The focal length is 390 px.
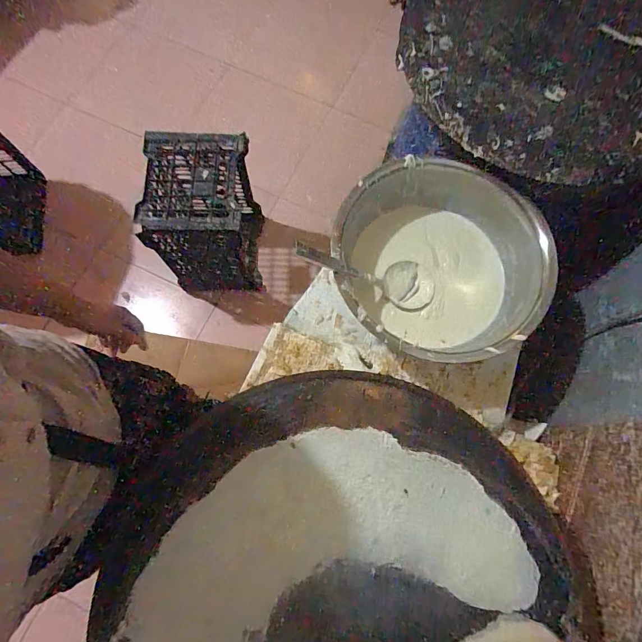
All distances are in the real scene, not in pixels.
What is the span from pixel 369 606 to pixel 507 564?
0.168 m

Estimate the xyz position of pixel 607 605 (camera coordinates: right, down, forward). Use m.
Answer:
(0.393, 0.390, 0.536)

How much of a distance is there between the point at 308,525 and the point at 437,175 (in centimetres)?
70.1

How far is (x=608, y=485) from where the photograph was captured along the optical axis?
2.144 feet

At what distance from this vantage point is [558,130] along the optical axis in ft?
2.200

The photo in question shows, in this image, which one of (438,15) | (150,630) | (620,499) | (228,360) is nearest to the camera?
(150,630)

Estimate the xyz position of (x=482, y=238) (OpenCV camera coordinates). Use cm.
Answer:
(35.5, -18.2, 86.2)

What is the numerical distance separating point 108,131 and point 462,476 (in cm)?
131.2

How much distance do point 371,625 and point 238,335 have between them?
1.101 meters

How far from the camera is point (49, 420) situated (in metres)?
0.488

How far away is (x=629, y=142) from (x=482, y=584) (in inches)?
27.57

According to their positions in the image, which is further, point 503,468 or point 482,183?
point 482,183

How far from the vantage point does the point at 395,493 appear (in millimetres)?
472

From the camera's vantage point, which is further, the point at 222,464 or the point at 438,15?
the point at 438,15

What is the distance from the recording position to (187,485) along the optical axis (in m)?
0.481

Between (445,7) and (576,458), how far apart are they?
2.935 ft

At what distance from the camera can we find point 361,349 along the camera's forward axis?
840 mm

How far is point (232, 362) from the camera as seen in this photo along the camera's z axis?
142.6cm

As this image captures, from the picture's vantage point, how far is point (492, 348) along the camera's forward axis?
69.5 cm

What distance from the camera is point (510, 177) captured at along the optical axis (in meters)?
0.772

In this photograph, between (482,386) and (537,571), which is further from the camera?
(482,386)

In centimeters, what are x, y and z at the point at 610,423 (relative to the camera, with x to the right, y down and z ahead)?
(52.7, 18.6, 71.1)

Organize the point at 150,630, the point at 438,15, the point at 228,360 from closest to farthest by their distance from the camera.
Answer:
the point at 150,630
the point at 438,15
the point at 228,360
